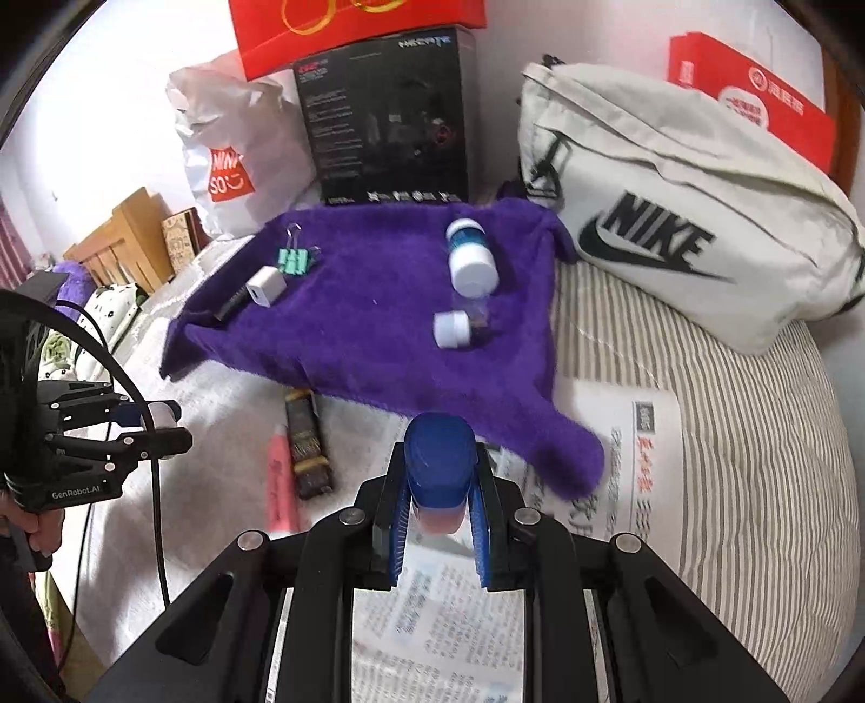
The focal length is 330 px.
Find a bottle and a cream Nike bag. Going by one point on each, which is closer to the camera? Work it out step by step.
Bottle: at (473, 269), depth ~ 24.3 cm
Cream Nike bag: at (668, 191), depth ~ 18.5 cm
Depths: 18.5 < 24.3
Closer to the camera: cream Nike bag
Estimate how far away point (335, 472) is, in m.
0.188
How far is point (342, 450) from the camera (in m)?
0.197
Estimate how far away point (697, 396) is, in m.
0.191
